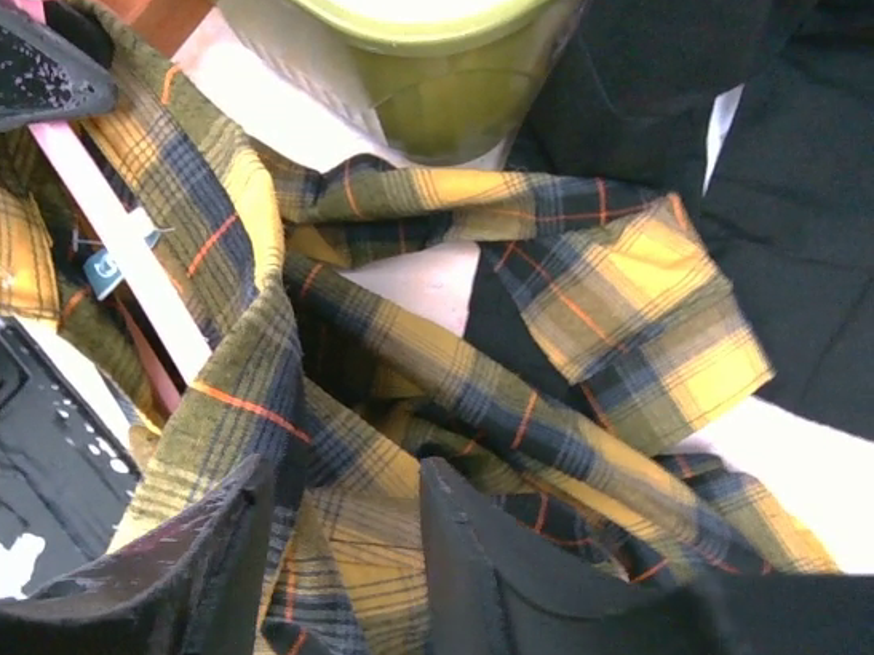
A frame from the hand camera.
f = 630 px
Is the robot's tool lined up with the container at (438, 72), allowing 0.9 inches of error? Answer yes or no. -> No.
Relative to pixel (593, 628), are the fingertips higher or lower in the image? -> Higher.
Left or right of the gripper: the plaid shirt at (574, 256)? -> Right.
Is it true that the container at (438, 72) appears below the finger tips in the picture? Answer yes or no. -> No.
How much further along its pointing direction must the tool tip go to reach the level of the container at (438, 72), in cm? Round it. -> 22 centimetres.
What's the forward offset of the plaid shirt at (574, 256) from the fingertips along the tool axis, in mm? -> 209 millimetres.
